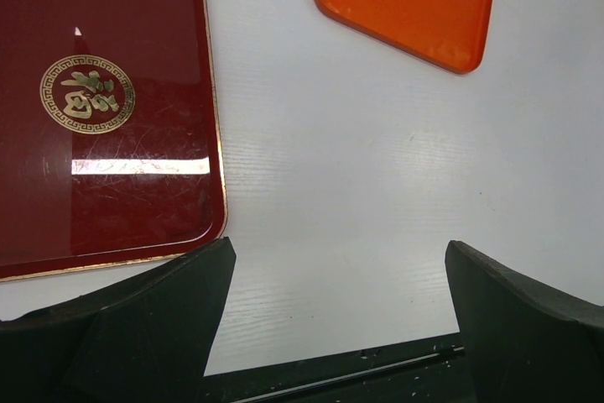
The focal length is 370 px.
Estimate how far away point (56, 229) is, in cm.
24.0
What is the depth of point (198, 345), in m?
0.115
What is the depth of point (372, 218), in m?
0.333
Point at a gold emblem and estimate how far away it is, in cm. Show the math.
Location: (86, 86)
Endpoints: (87, 55), (87, 133)
Size in the image = 133 - 55 = 78 px
Physical size ≈ 5.4 cm
Distance from the camera = focal length × physical size / size in the image = 370 × 5.4 / 78 = 25.6 cm
